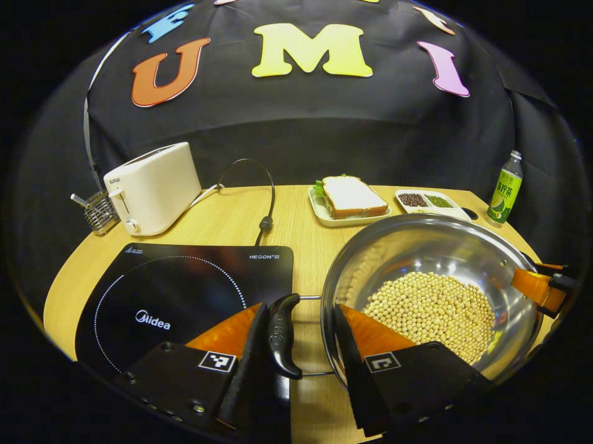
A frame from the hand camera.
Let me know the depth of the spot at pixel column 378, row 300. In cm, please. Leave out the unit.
17.9
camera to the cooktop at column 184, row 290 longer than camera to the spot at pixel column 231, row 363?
yes
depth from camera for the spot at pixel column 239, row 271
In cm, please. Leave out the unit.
18.9
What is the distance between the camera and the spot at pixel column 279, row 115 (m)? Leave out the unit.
0.460
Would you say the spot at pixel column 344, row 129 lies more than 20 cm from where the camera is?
yes
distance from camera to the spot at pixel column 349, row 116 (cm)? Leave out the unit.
45.6
